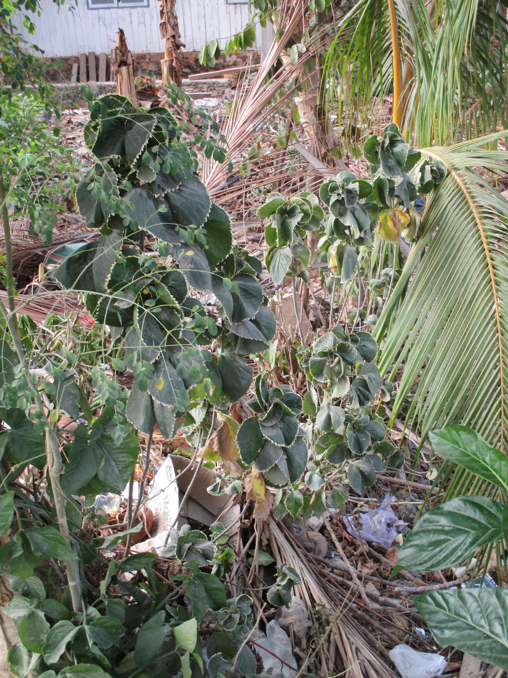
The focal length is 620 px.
Prompt: What depth would a depth sensor at the camera report for the shrub with broad glossy leaf @ 345,412?
Response: 2.17 m

Prompt: Compare the depth of the thin plant stem @ 141,491 and the clear plastic bag @ 376,524; which is closer to the camera?
Response: the thin plant stem

